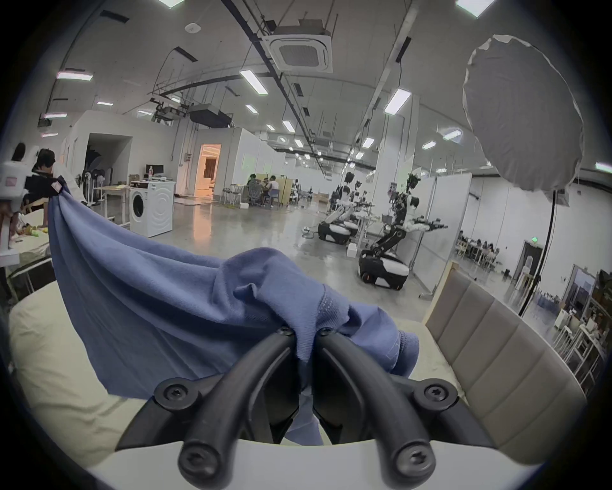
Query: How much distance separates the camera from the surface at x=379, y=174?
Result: 5.325 m.
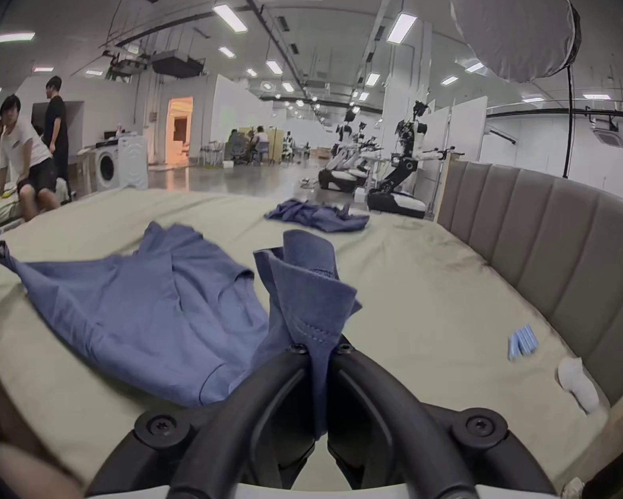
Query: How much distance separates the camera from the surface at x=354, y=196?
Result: 3.581 m.
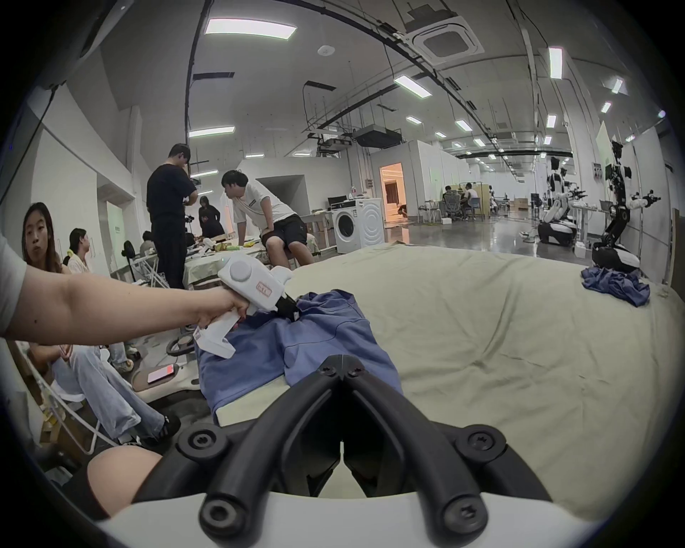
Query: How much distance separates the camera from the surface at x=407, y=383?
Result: 0.260 m.
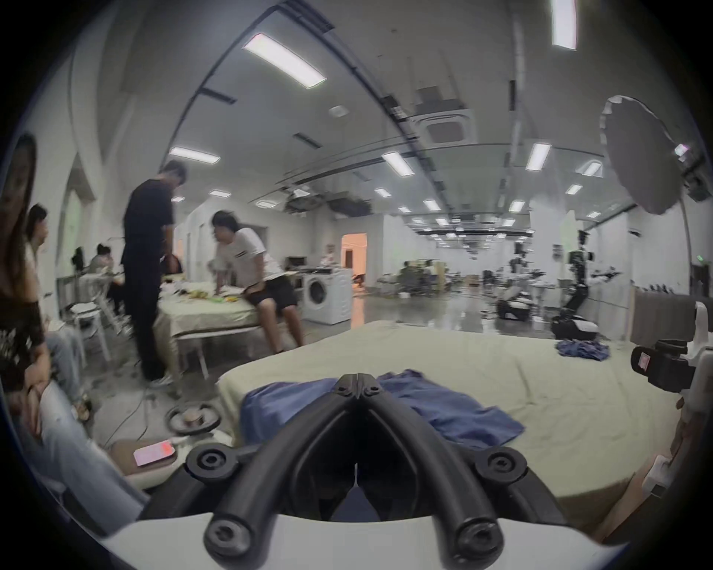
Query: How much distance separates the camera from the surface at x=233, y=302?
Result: 1.497 m.
